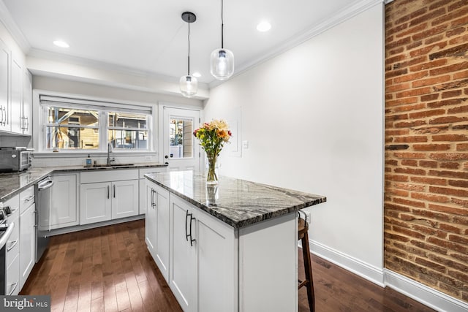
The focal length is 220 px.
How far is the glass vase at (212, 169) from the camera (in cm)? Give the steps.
Endpoints: (212, 155), (212, 184)
Real size ≈ 26.5 cm
Size in the image = 184 - 155 = 29 px
Depth = focal length × real size / size in the image = 220 × 26.5 / 29 = 201.0 cm
